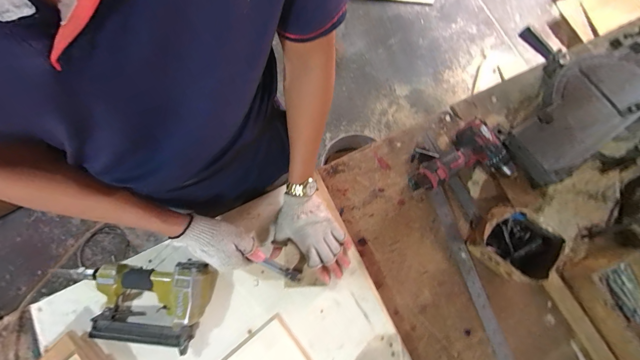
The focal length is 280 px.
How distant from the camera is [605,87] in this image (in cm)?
59.4

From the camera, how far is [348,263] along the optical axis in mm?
564

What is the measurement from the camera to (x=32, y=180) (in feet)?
1.102

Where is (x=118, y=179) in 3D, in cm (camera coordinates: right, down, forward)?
(-26.8, 0.0, 36.6)

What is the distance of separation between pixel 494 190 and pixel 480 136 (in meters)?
0.128

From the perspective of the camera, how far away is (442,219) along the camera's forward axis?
612mm

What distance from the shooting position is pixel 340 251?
56.0 centimetres

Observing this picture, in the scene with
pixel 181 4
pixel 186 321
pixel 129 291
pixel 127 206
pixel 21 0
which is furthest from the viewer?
pixel 129 291

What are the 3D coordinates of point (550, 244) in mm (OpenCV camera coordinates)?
(447, 124, 535)

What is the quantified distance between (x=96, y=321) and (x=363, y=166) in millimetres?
613

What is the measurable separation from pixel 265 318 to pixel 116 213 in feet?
1.074

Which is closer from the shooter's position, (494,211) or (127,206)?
(127,206)

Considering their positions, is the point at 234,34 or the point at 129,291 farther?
the point at 129,291

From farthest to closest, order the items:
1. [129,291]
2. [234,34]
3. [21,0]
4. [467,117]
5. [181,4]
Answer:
[467,117], [129,291], [234,34], [181,4], [21,0]

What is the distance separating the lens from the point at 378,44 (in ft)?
5.113

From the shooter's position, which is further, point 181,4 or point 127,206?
point 127,206

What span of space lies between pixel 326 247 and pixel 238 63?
0.386 metres

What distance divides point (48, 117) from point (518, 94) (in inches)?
34.11

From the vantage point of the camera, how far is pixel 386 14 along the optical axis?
5.284ft

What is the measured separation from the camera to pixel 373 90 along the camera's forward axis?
1.512 meters

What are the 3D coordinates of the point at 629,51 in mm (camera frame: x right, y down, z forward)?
(700, -289, 622)

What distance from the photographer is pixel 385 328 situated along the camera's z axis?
0.541 metres

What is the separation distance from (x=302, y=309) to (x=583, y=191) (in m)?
0.666
